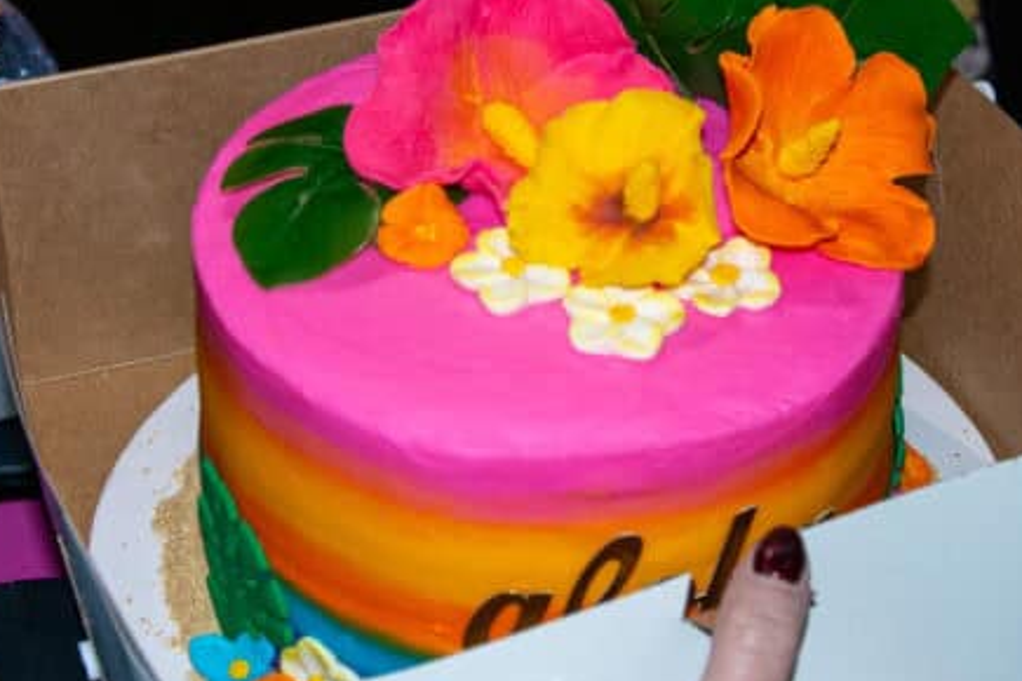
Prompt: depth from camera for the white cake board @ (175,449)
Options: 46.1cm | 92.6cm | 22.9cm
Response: 92.6cm

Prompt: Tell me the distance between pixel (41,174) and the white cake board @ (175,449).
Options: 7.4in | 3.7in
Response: 3.7in

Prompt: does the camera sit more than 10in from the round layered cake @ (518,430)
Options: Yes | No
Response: Yes

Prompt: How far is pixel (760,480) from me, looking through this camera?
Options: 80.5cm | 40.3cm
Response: 80.5cm

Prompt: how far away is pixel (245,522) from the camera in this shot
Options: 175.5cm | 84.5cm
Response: 84.5cm

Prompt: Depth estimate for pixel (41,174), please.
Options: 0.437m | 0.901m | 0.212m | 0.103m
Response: 0.901m

